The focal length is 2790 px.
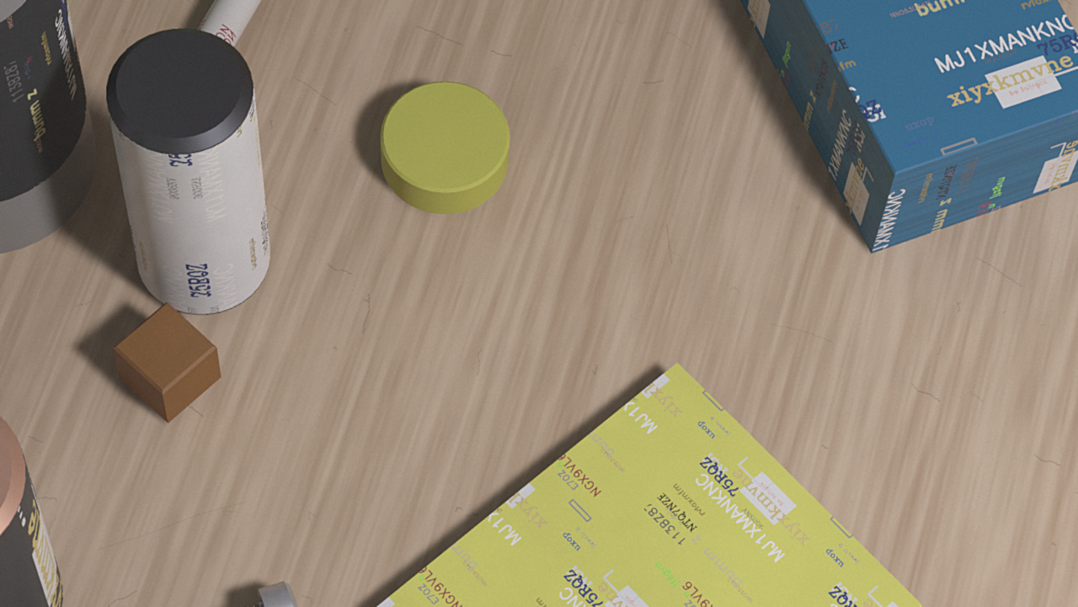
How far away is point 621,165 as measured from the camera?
3.771 ft

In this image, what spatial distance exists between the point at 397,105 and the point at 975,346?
253 mm

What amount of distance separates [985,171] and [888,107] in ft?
0.166

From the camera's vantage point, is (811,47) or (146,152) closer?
(146,152)

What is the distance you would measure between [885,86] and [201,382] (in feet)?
0.955

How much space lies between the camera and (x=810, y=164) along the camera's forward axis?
3.783 ft

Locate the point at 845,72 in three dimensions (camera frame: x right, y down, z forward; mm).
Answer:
(120, -91, 1097)

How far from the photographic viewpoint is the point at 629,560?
1055 mm

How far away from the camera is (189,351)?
107.2cm

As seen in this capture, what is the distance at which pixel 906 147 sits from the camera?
108.2 cm

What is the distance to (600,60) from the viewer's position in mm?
1173

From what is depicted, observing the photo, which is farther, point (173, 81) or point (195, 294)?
point (195, 294)

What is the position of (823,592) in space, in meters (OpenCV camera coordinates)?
(0.107, 0.109, 1.052)

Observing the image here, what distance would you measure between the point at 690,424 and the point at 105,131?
27.3cm

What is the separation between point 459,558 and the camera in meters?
1.052

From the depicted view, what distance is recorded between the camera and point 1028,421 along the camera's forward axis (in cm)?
110.3

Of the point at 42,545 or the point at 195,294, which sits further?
the point at 195,294
